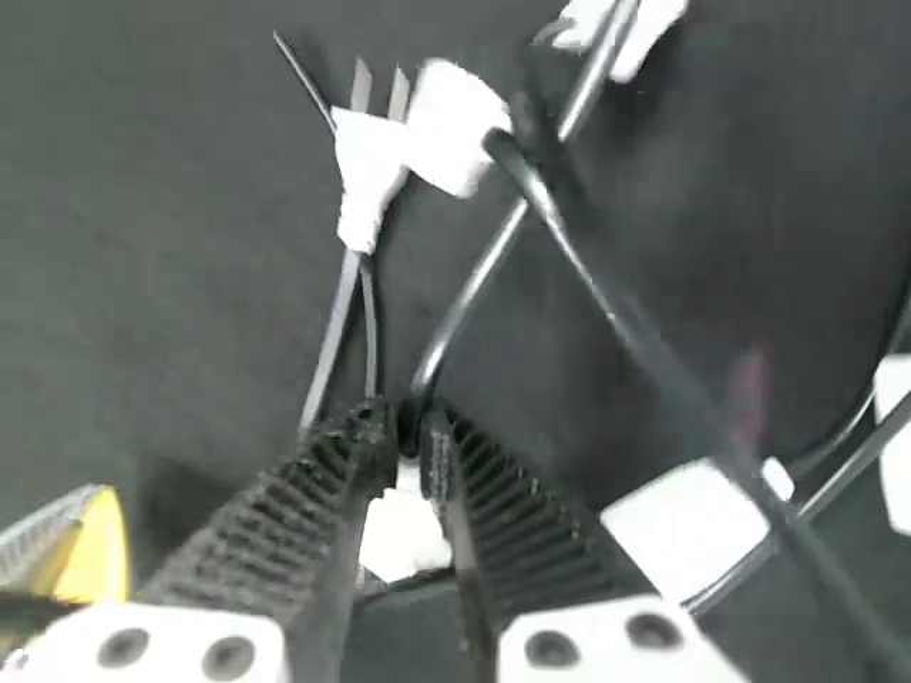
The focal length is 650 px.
The white plug at pixel (x=372, y=145) width (metres)?

The white plug at pixel (x=372, y=145): about 0.020 m.

What does the white plug at pixel (x=372, y=145) measure lengthwise (metres)?

Somewhere around 0.042 m.

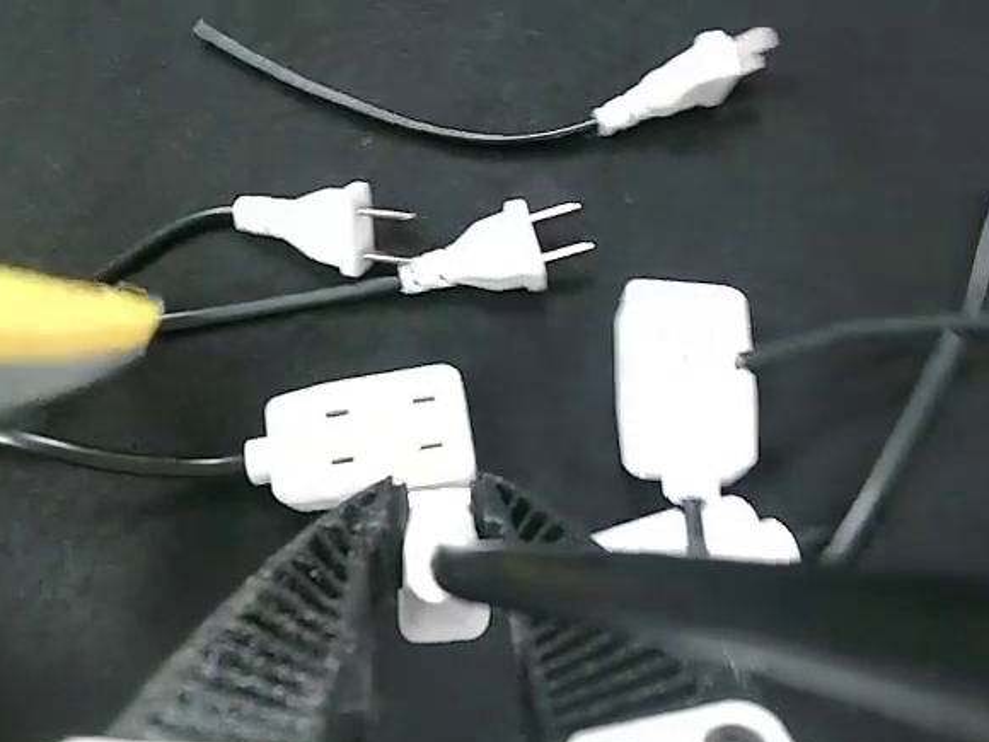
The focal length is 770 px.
The white corded block at pixel (x=686, y=399) width (metres)?

The white corded block at pixel (x=686, y=399): about 0.034 m.

What does the white corded block at pixel (x=686, y=399) measure lengthwise (metres)?

Somewhere around 0.055 m.

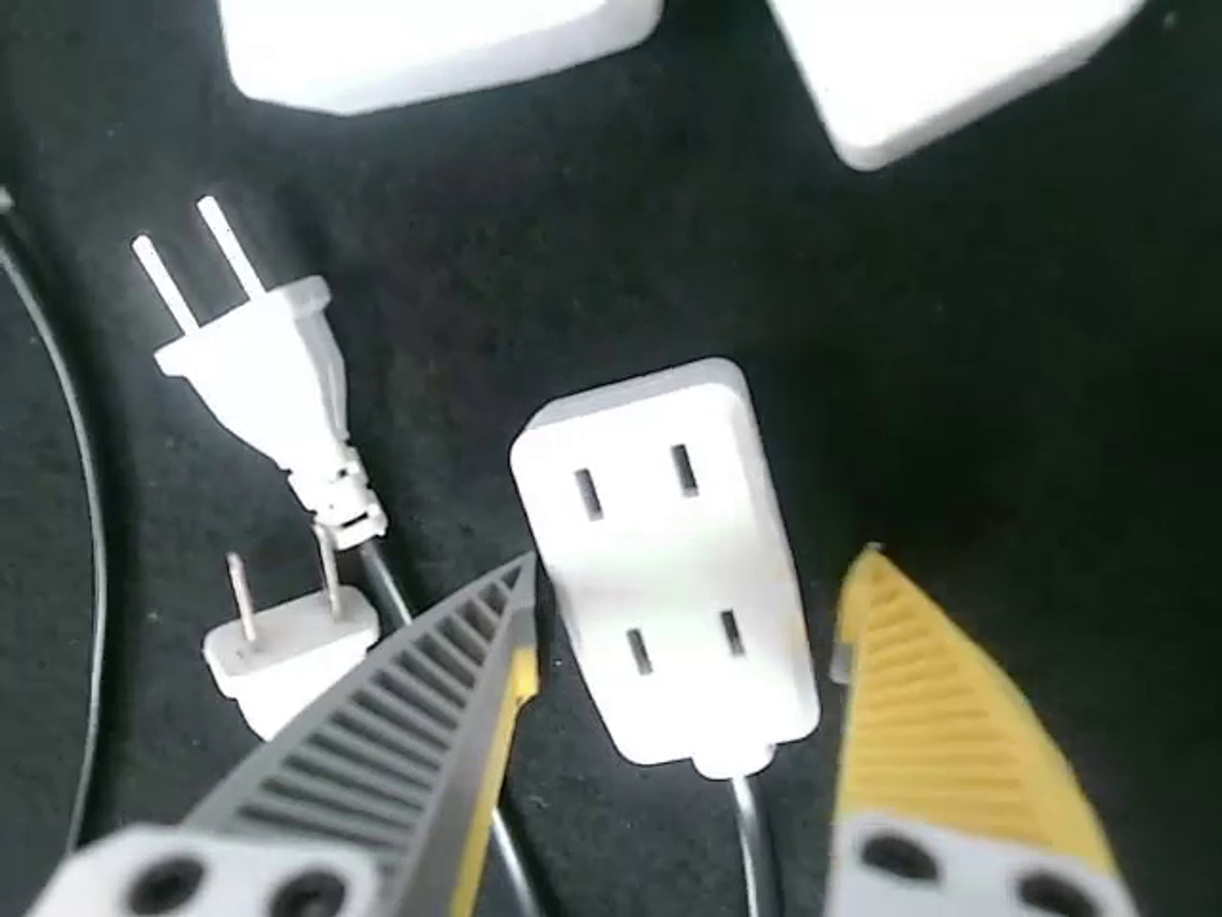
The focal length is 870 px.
The white outlet block at pixel (x=646, y=491) width (metres)?

The white outlet block at pixel (x=646, y=491): about 0.030 m.

What does the white outlet block at pixel (x=646, y=491) measure lengthwise (metres)?

Somewhere around 0.055 m.

